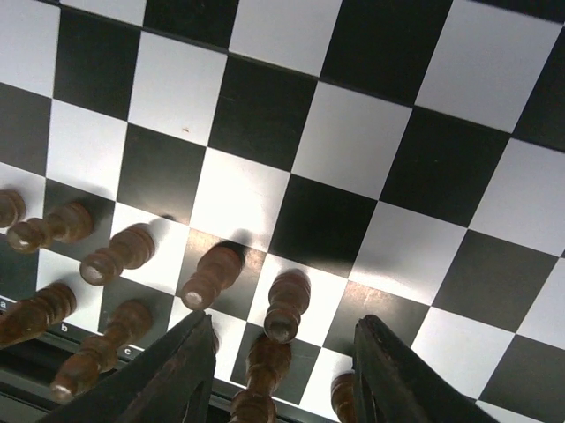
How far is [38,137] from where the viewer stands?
134mm

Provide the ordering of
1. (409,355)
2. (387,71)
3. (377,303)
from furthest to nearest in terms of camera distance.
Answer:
(377,303) > (387,71) > (409,355)

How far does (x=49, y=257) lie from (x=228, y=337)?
0.084 meters

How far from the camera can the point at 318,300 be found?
0.433 ft

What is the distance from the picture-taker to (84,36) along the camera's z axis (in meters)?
0.121

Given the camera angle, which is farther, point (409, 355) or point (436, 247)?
point (436, 247)

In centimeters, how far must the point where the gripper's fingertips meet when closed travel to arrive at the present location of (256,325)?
4.7

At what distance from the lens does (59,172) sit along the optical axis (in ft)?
0.446

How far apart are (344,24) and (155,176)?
0.084 metres

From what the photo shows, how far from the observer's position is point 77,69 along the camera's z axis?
12.4 centimetres

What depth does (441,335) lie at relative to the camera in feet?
0.420

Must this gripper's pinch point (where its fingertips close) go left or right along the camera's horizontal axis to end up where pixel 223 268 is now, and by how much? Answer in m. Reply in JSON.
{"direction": "left", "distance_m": 0.022}

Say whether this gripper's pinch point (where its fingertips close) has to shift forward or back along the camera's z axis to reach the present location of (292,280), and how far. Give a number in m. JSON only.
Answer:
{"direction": "forward", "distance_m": 0.032}

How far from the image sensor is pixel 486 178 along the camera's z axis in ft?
0.366

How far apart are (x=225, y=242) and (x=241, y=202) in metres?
0.017

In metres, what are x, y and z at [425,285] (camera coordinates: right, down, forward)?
(0.051, 0.027, 0.124)

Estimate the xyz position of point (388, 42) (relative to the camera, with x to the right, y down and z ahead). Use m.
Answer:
(0.033, -0.052, 0.106)

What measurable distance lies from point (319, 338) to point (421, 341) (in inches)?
1.52

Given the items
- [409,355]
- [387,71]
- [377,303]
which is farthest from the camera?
[377,303]

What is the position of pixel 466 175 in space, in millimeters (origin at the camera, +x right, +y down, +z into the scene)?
(60, -11, 112)

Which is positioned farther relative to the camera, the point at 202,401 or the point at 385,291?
the point at 385,291

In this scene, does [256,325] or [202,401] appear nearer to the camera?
[202,401]

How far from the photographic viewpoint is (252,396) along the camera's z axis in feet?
0.370

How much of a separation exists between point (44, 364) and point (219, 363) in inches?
4.17

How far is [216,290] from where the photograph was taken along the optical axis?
0.114 m

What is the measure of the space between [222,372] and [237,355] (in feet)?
0.038

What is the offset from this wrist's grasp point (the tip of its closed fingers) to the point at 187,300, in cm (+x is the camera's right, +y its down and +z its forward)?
(-3.1, -0.6, 1.4)
